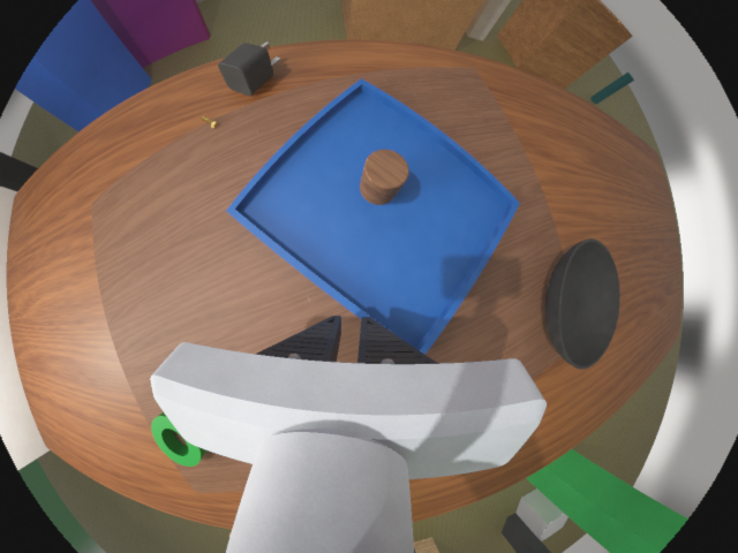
### Can you see whether the bowl at [582, 303] or the bolt at [210, 122] is farther from the camera?
The bowl is further away.

### Can you see whether the point at [316, 136] or the cylinder at [383, 176] is farther from the camera?
The point at [316, 136] is further away.

### Can you see whether the charger at [248, 68] or the point at [527, 275] is farther from the camera?
The point at [527, 275] is further away.

### Can you see whether the tray at [392, 241] or the point at [506, 82] is farther from the camera?
The point at [506, 82] is further away.

### I'm wondering how far the tray at [392, 241] is from the charger at [248, 68].
The distance is about 0.201 metres.

